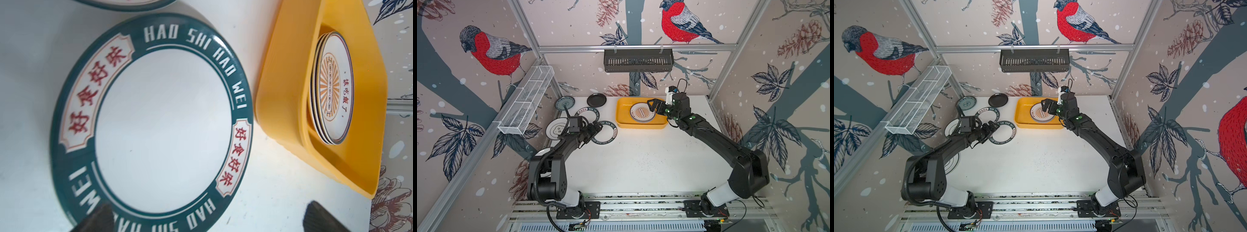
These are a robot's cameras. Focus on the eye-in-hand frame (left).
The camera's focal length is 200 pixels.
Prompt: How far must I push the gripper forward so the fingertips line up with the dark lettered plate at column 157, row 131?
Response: 0.083 metres.

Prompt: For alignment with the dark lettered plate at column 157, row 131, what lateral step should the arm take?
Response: Left by 0.041 metres.

